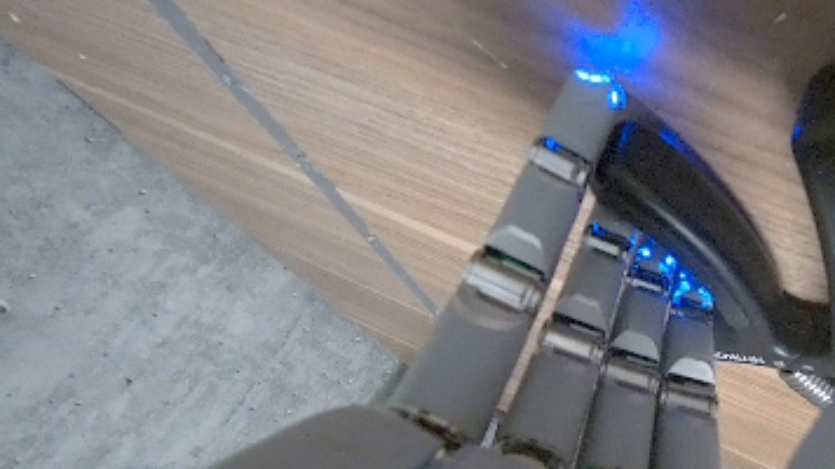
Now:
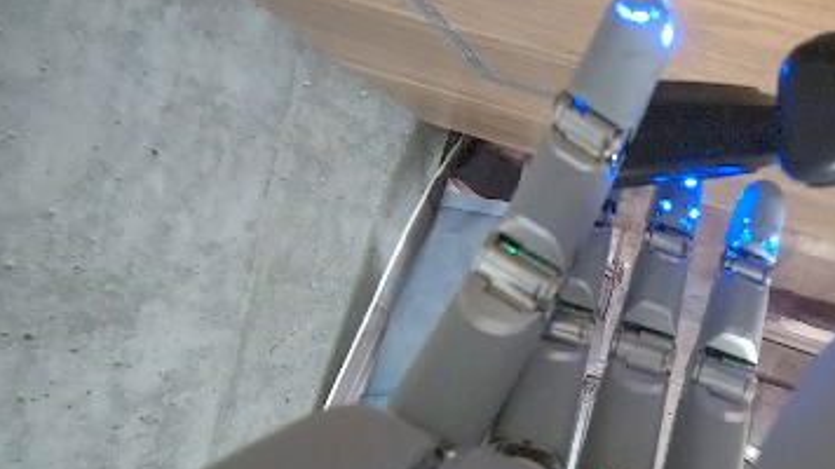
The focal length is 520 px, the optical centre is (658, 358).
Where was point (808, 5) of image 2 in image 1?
[753, 397]
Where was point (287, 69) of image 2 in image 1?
[292, 316]
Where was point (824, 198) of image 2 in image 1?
out of view
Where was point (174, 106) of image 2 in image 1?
[169, 342]
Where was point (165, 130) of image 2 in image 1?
[150, 362]
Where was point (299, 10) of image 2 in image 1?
[321, 281]
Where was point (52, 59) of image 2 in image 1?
[71, 301]
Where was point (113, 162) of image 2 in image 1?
[81, 389]
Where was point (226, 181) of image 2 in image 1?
[190, 409]
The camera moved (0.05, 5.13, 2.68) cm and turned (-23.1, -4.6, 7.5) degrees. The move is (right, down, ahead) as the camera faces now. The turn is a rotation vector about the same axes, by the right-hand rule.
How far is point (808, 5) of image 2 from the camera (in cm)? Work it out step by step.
In image 1: (753, 397)
Lens distortion: small, but non-square pixels can throw off triangulation
Estimated depth ≈ 25.0 cm
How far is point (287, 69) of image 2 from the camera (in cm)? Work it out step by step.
In image 1: (292, 316)
Lens distortion: small, but non-square pixels can throw off triangulation
Estimated depth ≈ 54.0 cm
